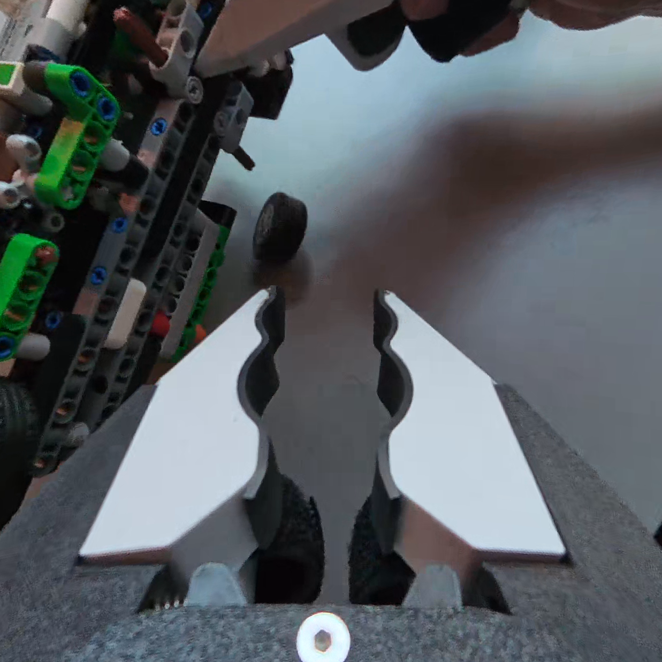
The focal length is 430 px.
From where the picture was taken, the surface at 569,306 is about 187 millimeters away.
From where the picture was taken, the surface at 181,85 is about 132 millimeters away.
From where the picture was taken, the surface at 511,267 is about 195 millimeters away.
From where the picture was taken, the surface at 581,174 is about 213 millimeters away.
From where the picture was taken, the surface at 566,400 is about 172 millimeters away.
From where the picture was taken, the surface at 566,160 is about 217 millimeters away.
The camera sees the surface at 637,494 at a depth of 157 millimeters.
